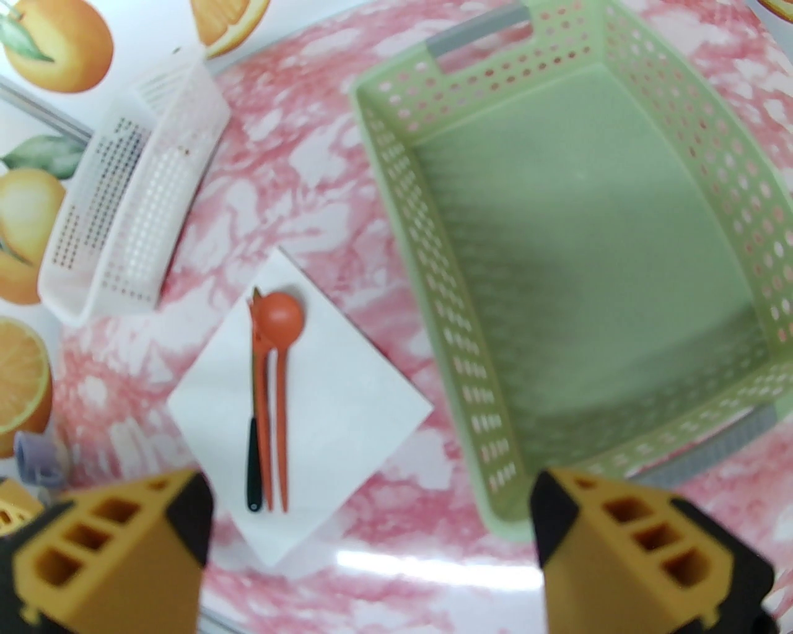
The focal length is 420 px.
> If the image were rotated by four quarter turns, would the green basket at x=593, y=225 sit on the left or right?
right
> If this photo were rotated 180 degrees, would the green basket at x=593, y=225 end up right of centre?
no
